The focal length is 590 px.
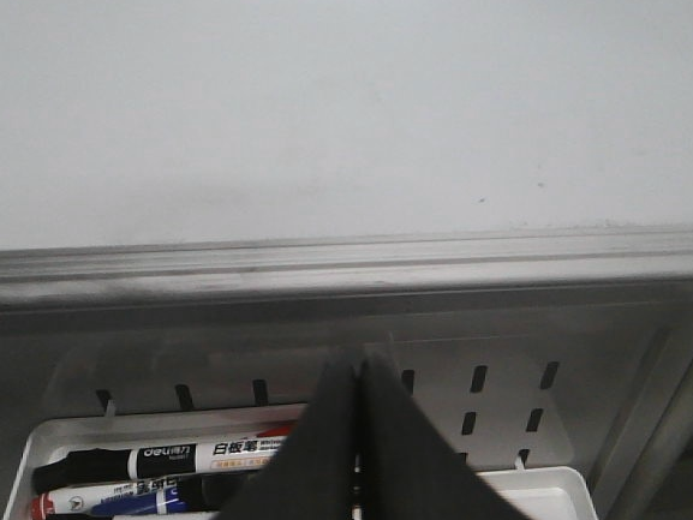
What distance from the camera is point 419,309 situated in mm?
230

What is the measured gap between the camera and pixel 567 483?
0.40 m

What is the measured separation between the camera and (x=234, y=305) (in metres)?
0.22

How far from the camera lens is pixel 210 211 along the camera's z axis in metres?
0.22

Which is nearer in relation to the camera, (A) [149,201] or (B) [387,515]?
(B) [387,515]

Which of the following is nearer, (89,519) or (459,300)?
(459,300)

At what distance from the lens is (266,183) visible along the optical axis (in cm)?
21.7

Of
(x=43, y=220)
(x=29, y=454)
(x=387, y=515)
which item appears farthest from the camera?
(x=29, y=454)

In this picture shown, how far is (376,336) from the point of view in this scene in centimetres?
29.7

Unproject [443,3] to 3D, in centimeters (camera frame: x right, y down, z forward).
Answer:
(3.7, -9.9, 22.3)

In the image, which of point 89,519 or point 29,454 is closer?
point 89,519

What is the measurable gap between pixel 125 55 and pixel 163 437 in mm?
198

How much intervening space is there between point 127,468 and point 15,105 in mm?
182

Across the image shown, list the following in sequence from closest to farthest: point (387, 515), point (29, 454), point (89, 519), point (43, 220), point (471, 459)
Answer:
point (387, 515), point (43, 220), point (89, 519), point (29, 454), point (471, 459)

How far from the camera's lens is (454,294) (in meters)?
0.22

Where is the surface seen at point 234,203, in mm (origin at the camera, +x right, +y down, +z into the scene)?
(-41, -21, 216)

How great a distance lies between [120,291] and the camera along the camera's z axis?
21.3cm

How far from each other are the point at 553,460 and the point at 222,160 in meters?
0.31

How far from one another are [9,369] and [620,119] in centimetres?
30.1

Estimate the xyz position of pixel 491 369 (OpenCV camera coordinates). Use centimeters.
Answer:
(8.0, 6.0, 32.6)

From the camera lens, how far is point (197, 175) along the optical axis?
0.22 metres

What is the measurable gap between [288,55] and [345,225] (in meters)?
0.07

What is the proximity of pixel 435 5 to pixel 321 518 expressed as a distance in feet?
0.67
